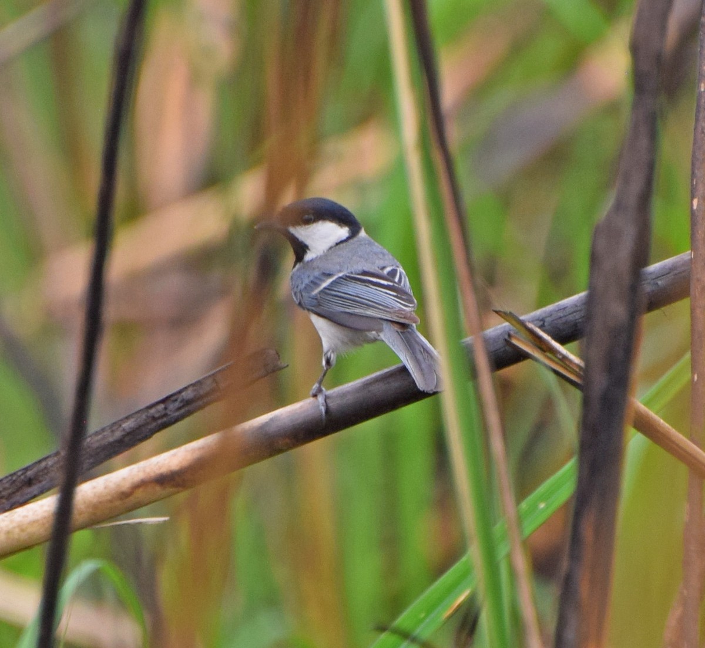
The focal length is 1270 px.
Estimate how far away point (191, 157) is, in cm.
76.6
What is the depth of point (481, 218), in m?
0.677
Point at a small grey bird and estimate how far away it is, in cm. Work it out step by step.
Pixel: (351, 289)
Opposite edges: (292, 204), (423, 390)
Size in pixels = √((423 - 292)² + (390 - 204)²) = 228 px
Physical size ≈ 11.0 cm
Distance from the camera = focal length × physical size / size in pixels = 1270 × 11.0 / 228 = 61.3 cm
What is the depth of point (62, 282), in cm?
76.8
